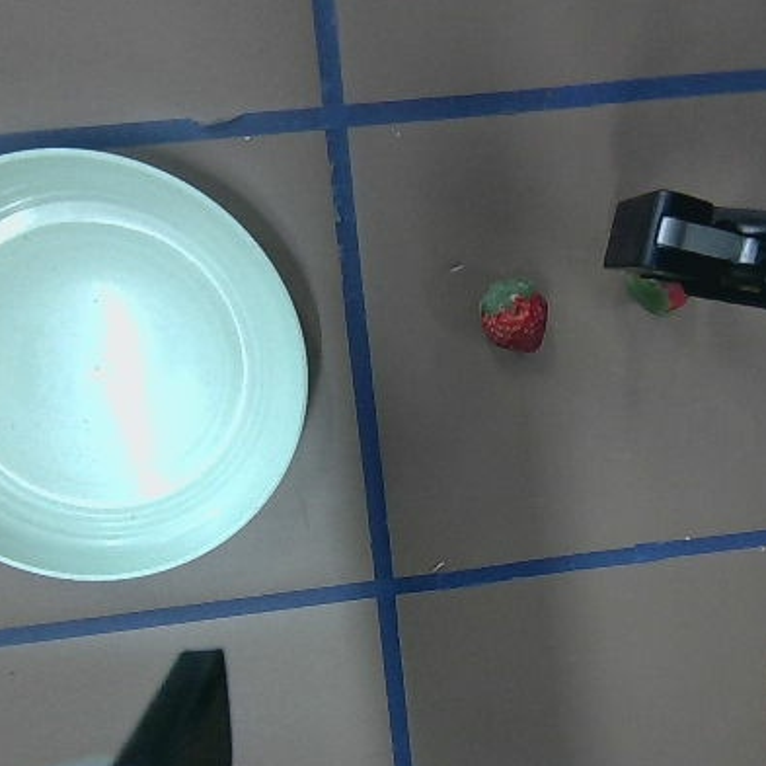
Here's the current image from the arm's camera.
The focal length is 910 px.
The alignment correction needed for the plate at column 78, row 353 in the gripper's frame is 18.3 cm left and 2.5 cm up.
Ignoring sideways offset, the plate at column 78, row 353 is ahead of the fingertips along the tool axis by 27.3 cm.
